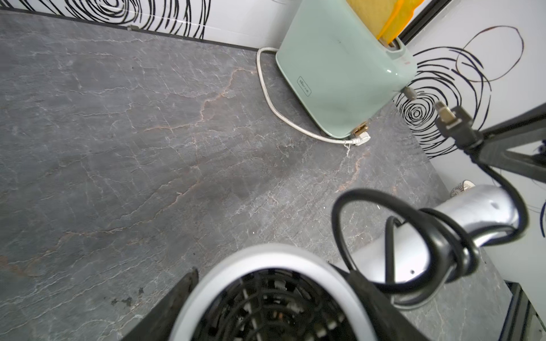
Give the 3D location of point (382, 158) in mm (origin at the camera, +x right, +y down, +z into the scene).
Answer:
(276, -31, 473)

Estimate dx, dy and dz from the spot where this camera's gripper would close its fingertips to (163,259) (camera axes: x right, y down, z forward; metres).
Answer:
(-0.116, 0.038, 0.110)

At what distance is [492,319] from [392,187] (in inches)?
13.08

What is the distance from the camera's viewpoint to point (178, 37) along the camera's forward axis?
0.342 meters

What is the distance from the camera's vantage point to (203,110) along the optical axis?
30.1 centimetres

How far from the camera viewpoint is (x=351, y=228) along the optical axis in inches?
13.36

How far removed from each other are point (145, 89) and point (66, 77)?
0.266 ft

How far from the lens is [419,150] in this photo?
58.2 centimetres

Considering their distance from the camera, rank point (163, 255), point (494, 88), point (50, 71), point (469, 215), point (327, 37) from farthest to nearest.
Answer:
point (494, 88)
point (327, 37)
point (50, 71)
point (163, 255)
point (469, 215)

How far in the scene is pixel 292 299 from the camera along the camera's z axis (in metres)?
0.071

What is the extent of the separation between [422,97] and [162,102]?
2.470 ft

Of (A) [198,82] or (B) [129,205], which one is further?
(A) [198,82]

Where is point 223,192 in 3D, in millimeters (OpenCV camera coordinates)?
(-66, 26, 263)

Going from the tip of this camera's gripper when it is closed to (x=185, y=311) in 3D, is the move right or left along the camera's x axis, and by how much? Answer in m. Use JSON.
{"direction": "left", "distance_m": 0.028}

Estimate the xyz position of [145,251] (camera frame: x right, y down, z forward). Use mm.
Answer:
(-133, 78, 202)

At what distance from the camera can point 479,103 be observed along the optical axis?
52.0 cm

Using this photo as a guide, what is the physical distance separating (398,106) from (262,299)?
81.3cm

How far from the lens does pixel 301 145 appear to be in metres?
0.367

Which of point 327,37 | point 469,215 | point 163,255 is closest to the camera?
point 469,215

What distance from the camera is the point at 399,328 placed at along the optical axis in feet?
0.192

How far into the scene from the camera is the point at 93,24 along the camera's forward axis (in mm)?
278

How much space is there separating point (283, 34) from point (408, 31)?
44.3 centimetres

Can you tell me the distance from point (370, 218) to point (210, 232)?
0.984 ft

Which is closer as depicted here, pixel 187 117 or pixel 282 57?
pixel 187 117

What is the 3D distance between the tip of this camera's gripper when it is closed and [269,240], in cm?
17.4

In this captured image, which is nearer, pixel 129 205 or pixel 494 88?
pixel 129 205

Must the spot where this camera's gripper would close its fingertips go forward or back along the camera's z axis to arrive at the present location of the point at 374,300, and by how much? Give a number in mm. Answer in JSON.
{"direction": "back", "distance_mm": 29}
